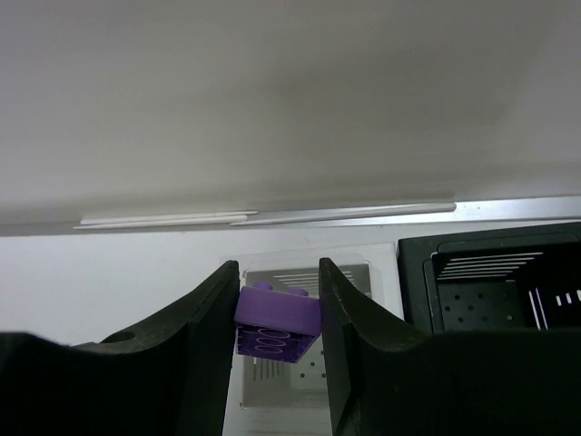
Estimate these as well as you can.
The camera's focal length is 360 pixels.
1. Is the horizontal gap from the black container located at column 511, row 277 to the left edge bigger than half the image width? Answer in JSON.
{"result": "yes"}
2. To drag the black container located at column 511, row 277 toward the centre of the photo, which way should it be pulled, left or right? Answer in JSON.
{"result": "left"}
